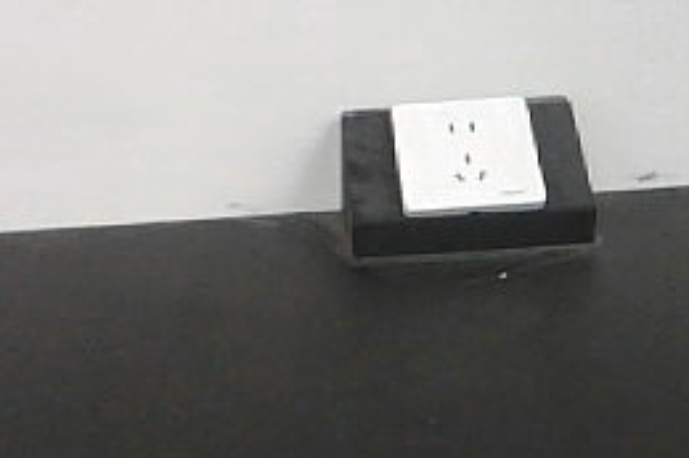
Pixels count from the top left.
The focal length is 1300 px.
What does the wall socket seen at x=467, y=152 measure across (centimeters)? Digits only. 8.4
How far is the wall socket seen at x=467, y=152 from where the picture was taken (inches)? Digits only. 31.7
